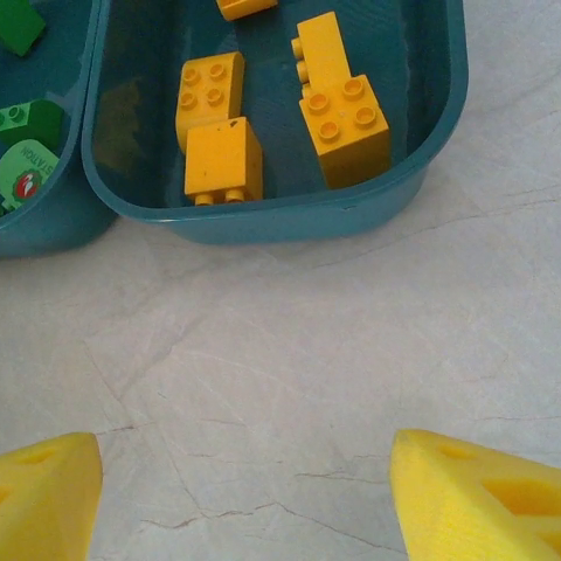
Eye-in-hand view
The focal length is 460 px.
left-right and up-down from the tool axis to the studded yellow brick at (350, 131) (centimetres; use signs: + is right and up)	4.7, 4.3
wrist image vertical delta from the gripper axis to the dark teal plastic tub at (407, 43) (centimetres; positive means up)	7.9
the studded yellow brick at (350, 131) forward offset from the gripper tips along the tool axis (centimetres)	14.0
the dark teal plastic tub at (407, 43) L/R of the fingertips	right
